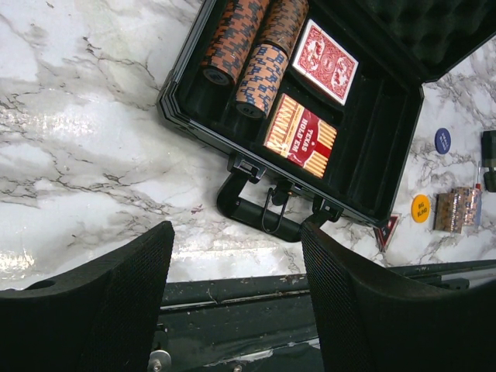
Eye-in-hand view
How far forward, along the gripper's axis, is the case at 405,43 from the tips of the jaws?
325 millimeters.
Give the lateral move that would center the gripper on the case at 405,43.
213 millimeters right.
